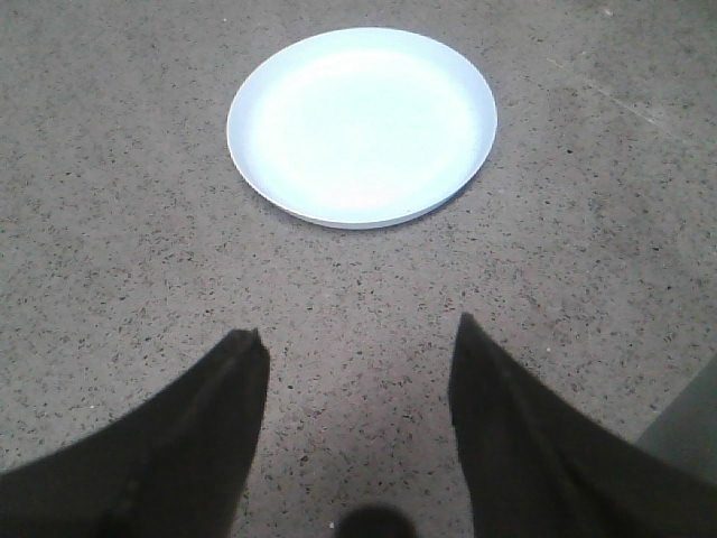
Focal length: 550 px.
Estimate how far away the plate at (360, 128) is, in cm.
36.8
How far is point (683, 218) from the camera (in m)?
0.34
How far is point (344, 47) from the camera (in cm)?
42.5
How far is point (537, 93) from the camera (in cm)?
39.9
